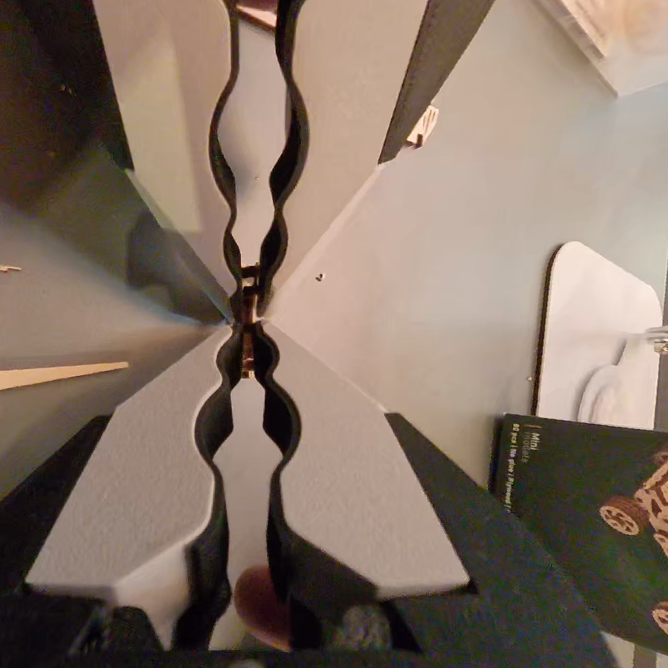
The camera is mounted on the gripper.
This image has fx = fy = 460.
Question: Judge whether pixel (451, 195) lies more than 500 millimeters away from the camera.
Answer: No.

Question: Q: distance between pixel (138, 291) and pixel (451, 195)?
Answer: 173 millimeters.

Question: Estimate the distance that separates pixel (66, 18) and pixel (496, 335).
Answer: 245 millimeters.

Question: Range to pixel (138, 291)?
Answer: 142 millimeters.

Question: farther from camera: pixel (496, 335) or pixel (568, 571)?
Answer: Pixel (496, 335).

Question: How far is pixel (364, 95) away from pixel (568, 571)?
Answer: 231 millimeters.

